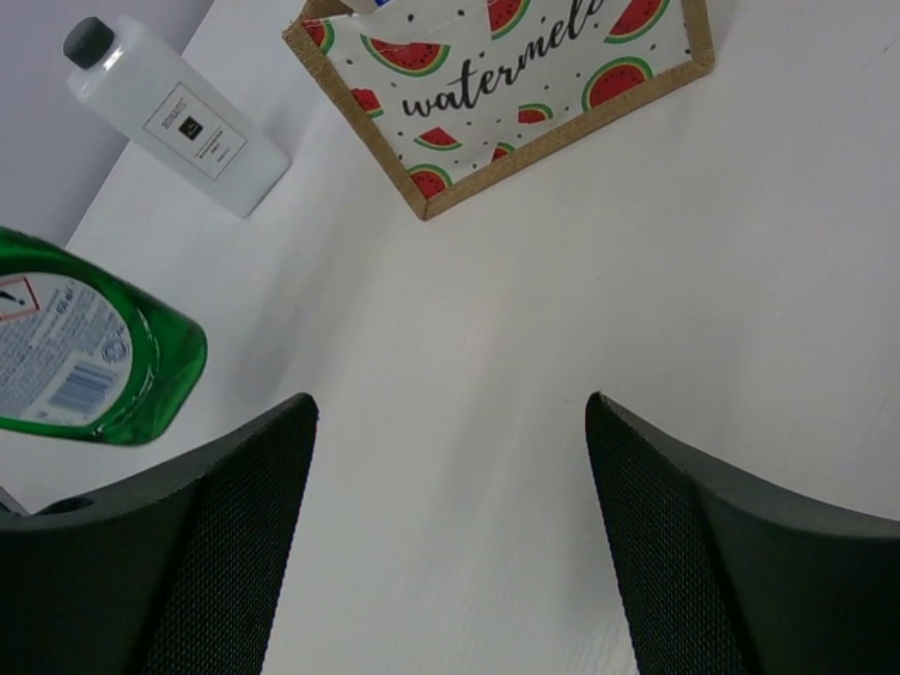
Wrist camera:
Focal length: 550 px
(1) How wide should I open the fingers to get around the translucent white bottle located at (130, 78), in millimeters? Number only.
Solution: 71
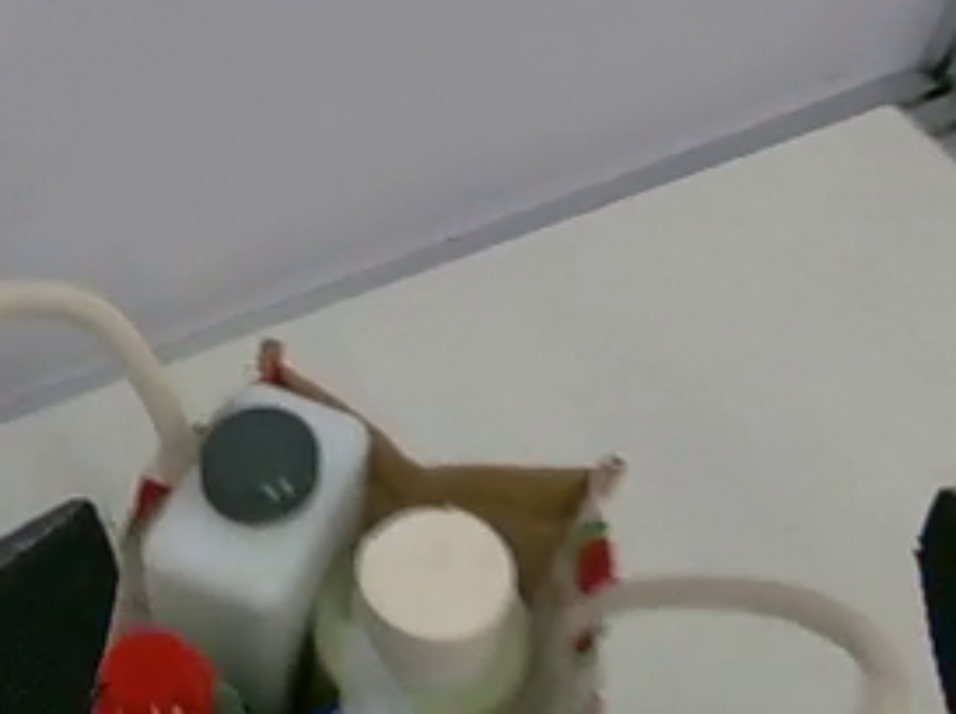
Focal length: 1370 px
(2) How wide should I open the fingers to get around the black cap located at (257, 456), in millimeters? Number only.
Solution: 33
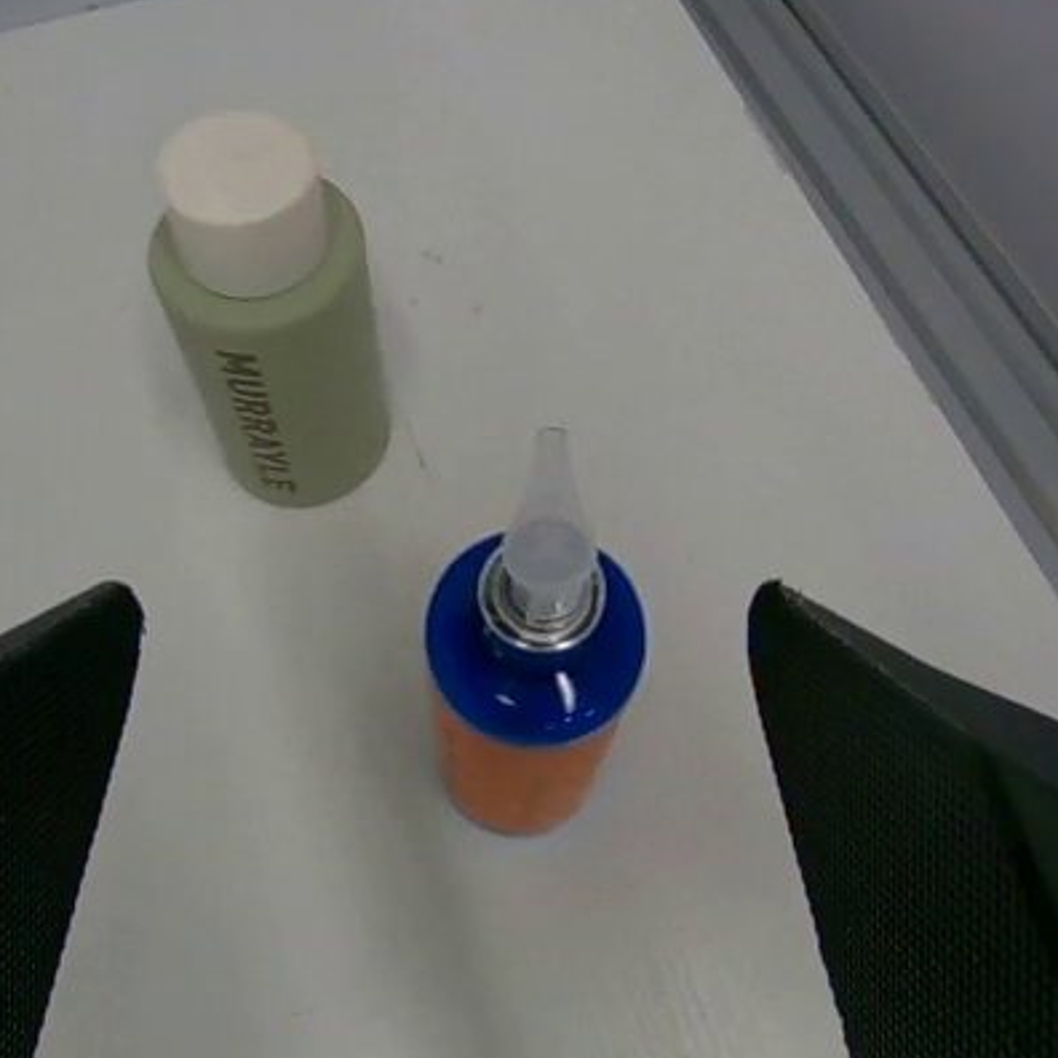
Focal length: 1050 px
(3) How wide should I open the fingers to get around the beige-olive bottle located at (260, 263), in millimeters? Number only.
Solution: 62
